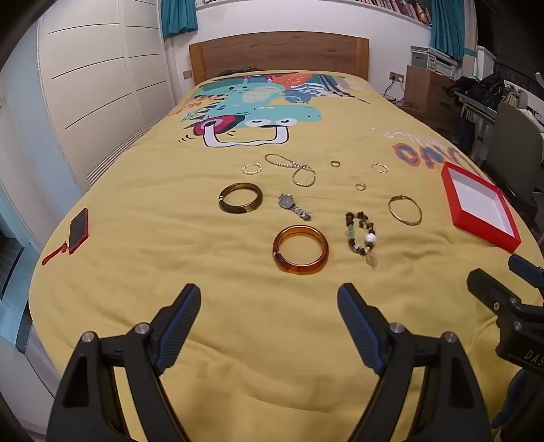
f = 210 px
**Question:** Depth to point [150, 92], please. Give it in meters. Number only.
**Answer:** 1.180

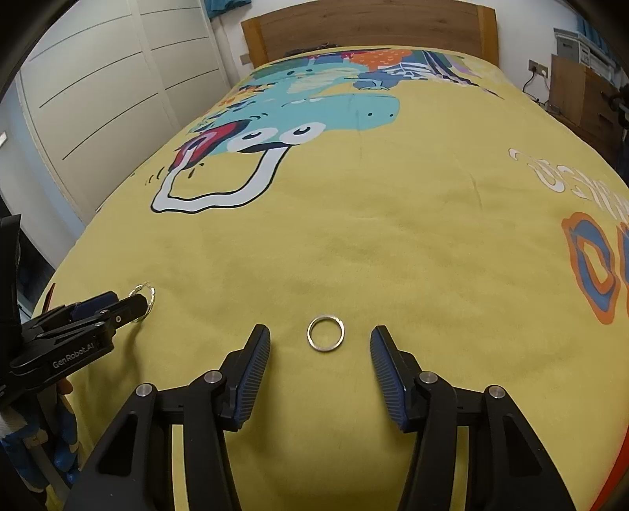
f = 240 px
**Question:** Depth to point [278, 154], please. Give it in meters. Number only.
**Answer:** 0.266

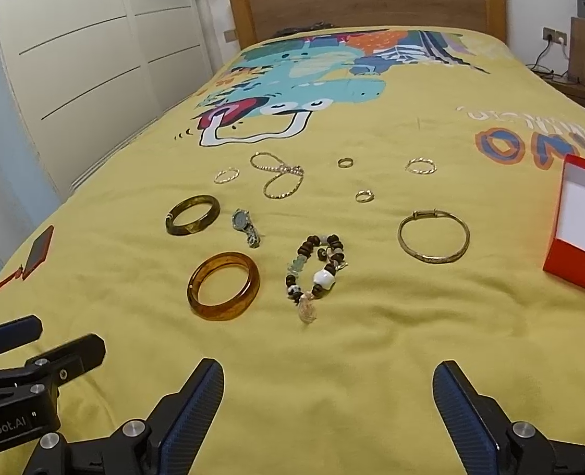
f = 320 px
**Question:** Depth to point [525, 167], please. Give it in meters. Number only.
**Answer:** 0.339

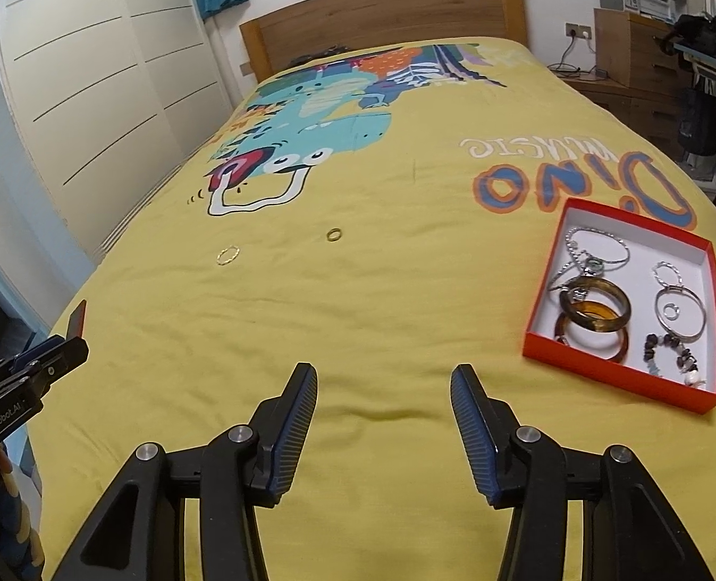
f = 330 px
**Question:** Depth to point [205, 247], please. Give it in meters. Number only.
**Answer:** 0.510

